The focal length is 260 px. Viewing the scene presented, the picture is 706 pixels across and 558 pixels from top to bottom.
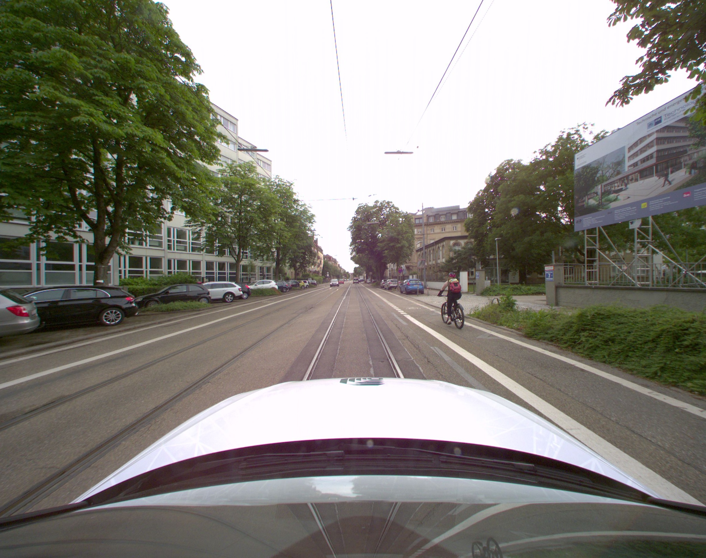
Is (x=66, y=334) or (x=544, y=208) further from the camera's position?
(x=544, y=208)

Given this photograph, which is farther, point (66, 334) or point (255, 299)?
point (255, 299)

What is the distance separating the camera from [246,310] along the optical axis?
13.7 m

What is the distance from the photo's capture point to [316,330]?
25.8 feet

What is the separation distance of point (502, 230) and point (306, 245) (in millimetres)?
31710

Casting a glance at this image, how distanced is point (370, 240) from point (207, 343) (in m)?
43.6

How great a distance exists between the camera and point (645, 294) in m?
8.71

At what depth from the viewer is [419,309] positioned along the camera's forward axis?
42.8ft

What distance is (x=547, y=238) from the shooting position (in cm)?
2116

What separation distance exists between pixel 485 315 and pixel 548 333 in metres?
3.66

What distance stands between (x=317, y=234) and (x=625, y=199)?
3470 centimetres

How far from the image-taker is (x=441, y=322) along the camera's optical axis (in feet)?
30.4

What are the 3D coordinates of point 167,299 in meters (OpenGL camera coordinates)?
(-10.65, -1.22, -14.78)

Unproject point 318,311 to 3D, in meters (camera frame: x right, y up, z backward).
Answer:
(-1.87, -1.56, -12.46)

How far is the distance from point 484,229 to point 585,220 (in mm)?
22535

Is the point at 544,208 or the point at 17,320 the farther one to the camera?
the point at 544,208

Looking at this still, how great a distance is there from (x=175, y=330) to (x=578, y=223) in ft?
54.7

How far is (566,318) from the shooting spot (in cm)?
621

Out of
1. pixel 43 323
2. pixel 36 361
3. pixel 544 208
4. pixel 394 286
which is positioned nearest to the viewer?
pixel 36 361

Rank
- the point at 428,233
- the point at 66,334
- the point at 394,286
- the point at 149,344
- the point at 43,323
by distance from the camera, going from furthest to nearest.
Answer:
1. the point at 428,233
2. the point at 394,286
3. the point at 66,334
4. the point at 43,323
5. the point at 149,344

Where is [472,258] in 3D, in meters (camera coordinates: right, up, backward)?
(15.36, 2.47, -35.31)

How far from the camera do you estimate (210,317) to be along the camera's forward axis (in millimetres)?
11377

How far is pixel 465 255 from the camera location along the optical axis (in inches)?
1390
